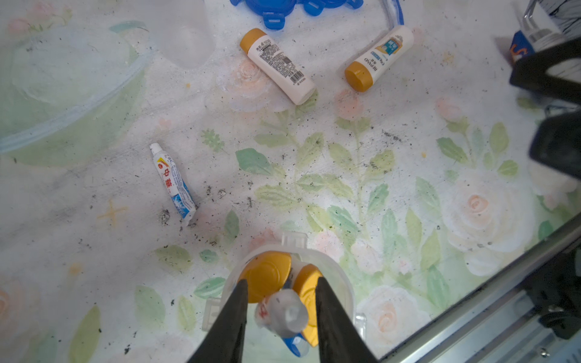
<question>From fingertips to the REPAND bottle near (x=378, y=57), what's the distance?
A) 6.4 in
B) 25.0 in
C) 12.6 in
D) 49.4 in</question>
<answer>C</answer>
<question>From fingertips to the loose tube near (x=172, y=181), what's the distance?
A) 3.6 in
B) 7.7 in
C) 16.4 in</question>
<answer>B</answer>
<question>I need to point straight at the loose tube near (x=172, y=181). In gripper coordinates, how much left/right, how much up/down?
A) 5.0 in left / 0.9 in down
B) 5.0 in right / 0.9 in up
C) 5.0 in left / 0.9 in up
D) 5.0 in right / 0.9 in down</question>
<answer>A</answer>
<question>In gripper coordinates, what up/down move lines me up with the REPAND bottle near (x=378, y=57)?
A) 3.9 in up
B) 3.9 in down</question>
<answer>A</answer>
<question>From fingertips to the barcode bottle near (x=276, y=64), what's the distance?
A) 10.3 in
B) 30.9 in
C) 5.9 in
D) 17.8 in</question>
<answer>A</answer>
